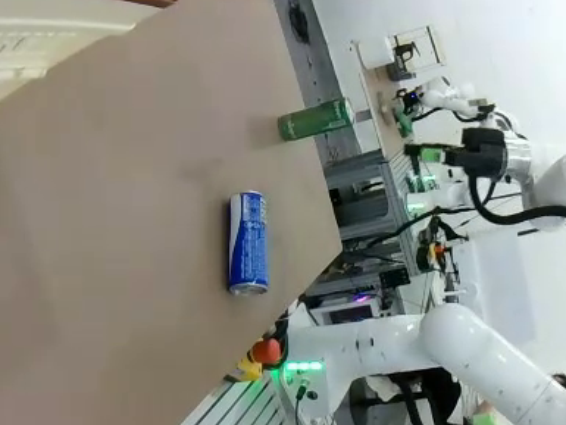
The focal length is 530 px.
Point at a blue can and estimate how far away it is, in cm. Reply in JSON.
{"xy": [246, 208], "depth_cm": 70.0}
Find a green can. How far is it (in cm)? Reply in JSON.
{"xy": [328, 116], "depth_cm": 91.2}
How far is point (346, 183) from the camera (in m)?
2.849
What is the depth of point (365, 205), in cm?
292.6
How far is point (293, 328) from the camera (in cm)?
107.3
